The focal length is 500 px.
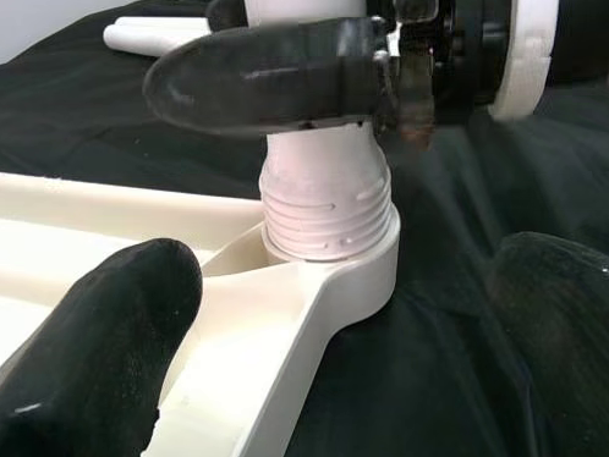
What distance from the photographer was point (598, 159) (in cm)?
27.0

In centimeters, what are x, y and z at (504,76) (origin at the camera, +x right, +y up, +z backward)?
(5.2, 4.0, -12.9)

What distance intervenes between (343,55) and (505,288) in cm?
5.9

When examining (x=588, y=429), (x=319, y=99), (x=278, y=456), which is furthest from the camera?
(x=278, y=456)

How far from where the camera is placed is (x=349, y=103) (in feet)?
0.376

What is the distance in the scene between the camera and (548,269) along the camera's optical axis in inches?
3.19

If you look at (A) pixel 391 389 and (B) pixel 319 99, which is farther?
(A) pixel 391 389

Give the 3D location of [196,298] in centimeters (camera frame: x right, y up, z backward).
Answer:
(-2.1, -1.4, -9.9)

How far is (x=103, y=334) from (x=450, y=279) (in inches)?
6.86

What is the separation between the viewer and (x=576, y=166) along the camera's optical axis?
0.267 metres

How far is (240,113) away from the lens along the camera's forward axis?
114mm

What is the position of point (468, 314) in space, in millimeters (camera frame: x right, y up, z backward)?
(66, -34, -200)

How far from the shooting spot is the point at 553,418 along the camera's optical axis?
81 millimetres

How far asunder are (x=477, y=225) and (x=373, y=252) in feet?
0.258

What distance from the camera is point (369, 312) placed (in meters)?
0.201

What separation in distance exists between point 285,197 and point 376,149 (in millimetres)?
36

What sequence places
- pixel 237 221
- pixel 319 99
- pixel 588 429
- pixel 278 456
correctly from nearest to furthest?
pixel 588 429, pixel 319 99, pixel 278 456, pixel 237 221

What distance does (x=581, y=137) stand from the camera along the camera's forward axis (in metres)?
0.286

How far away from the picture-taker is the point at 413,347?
0.192 metres

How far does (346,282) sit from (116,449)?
0.418ft

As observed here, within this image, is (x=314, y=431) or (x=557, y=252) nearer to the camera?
(x=557, y=252)

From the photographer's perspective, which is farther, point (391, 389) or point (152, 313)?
point (391, 389)
